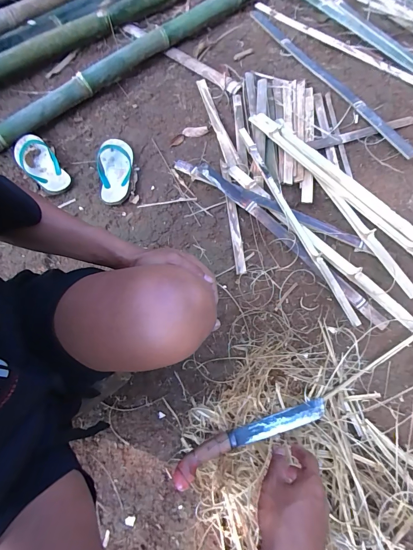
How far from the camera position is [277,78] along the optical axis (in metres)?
1.09

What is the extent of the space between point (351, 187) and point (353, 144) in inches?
7.42

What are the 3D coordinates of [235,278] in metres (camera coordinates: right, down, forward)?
(0.075, 0.010, 0.791)

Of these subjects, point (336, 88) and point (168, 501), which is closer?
point (168, 501)

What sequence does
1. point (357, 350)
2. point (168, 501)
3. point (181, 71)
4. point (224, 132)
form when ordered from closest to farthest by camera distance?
point (168, 501)
point (357, 350)
point (224, 132)
point (181, 71)

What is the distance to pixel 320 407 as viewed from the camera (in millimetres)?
682

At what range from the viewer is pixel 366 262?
81.9cm

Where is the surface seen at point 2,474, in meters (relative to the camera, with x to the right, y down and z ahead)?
(-0.210, 0.206, 0.320)

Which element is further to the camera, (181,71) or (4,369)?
(181,71)

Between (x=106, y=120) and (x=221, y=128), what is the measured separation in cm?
38.3

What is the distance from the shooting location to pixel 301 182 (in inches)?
35.57

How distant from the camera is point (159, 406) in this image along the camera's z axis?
0.69m

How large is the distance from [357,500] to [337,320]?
0.37 meters

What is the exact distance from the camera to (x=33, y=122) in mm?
980

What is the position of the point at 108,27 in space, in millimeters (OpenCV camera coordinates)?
(-365, -920, 1150)

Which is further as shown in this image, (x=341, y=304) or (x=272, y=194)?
(x=272, y=194)

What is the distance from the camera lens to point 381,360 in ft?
2.36

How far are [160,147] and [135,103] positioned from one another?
23.9cm

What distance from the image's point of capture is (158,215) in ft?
2.86

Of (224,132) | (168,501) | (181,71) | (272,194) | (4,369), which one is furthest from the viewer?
(181,71)

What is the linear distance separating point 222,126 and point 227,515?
1.03m

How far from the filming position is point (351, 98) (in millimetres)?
1009

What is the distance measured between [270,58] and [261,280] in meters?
0.88
